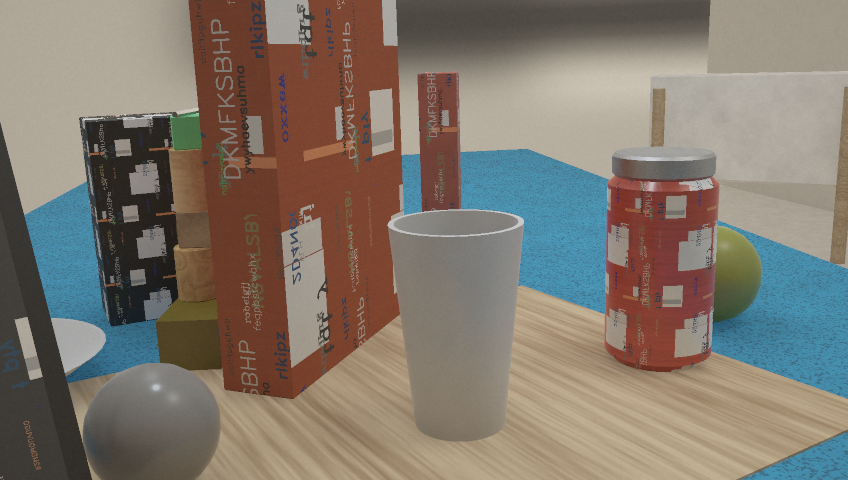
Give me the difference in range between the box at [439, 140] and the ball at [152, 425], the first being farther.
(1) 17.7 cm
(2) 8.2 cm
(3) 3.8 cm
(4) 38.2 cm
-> 4
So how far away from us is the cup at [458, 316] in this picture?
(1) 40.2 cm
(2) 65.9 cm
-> 1
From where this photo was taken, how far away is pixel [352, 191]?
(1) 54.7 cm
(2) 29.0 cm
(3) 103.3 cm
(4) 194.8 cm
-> 1
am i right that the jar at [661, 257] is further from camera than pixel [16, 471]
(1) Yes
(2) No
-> 1
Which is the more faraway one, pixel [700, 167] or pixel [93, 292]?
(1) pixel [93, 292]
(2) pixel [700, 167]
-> 1
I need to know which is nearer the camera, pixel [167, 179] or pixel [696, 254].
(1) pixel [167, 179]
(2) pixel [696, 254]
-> 2
